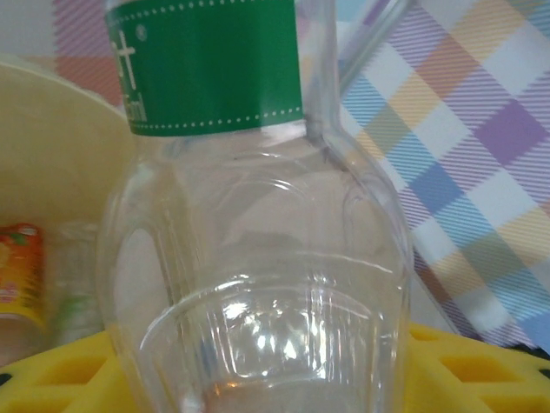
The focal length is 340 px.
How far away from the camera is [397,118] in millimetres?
770

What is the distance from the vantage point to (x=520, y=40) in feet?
1.90

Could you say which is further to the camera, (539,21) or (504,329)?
(504,329)

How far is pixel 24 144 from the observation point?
0.27 meters

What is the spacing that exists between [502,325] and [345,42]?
684 millimetres

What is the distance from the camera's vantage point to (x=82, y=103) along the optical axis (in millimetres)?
242

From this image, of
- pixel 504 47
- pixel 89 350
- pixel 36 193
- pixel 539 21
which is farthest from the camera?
pixel 504 47

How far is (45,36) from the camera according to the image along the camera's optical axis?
39.0 centimetres

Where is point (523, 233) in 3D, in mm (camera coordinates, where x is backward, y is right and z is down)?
(-642, 469, 51)

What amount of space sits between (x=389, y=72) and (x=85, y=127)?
2.241 feet

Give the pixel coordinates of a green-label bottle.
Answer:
[258, 215]

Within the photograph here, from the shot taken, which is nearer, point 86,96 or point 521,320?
point 86,96

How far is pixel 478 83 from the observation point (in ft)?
2.10

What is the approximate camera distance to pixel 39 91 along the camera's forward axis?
0.782ft

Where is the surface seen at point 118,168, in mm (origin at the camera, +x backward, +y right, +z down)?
(-260, -120, -29)

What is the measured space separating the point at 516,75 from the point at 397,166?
280mm

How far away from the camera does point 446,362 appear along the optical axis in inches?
2.67

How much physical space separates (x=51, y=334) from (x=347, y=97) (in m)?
0.78
